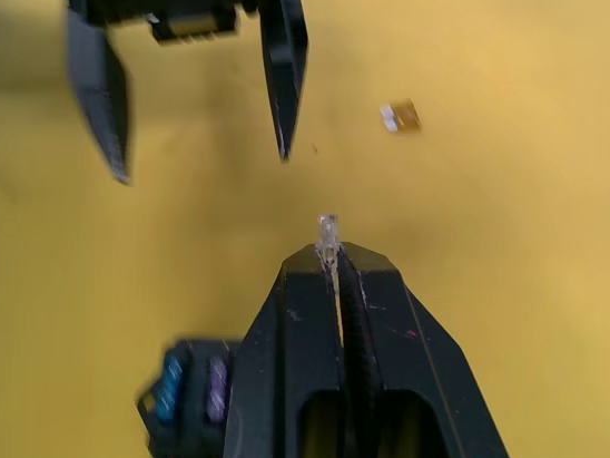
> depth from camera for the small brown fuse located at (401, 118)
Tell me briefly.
25.2 cm from the camera.
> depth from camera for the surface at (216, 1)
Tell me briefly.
16.6 cm from the camera.
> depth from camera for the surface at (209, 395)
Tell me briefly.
14.9 cm from the camera.
